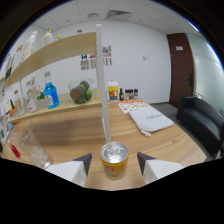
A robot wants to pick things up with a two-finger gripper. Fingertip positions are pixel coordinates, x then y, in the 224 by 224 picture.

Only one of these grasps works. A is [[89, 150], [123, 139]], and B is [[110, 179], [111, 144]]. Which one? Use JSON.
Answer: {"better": "B", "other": "misses"}

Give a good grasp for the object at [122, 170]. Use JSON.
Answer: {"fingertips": [[96, 160], [132, 158]]}

